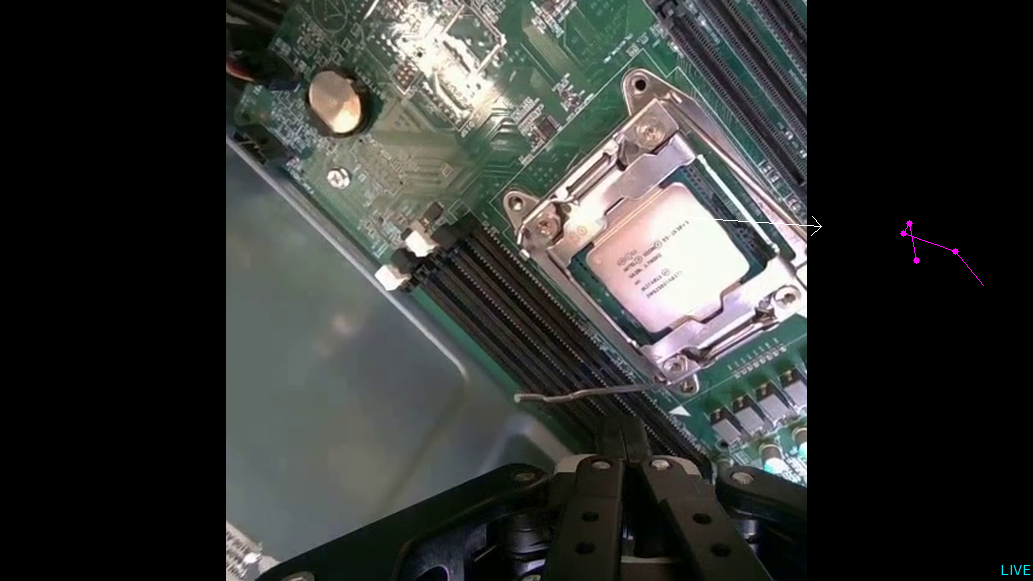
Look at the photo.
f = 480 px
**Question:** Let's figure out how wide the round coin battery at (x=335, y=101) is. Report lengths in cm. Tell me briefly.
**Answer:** 2.0 cm wide.

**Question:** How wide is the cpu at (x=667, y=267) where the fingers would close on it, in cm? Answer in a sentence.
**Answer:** It measures about 4.2 cm.

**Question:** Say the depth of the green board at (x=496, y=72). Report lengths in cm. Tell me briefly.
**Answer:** Maybe 14.9 cm.

